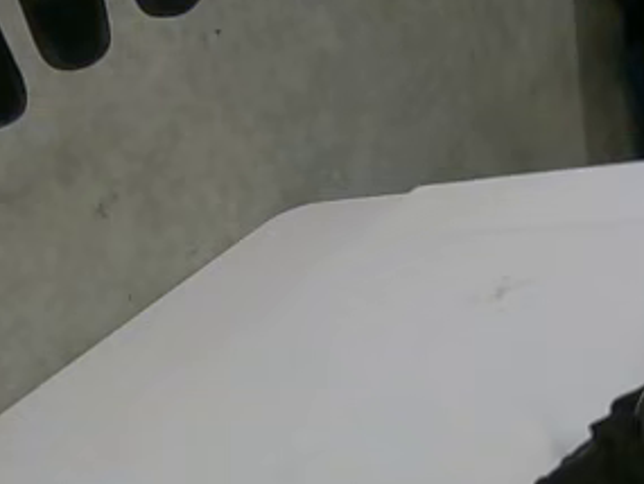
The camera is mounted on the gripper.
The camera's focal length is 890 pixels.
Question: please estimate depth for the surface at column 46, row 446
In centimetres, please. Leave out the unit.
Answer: 64.5

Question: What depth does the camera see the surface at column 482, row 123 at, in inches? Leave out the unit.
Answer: 55.6

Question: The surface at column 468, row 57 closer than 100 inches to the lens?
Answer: yes

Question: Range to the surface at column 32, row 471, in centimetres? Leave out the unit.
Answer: 61.1

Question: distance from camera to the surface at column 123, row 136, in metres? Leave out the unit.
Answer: 0.866

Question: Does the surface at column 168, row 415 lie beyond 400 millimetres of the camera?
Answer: yes

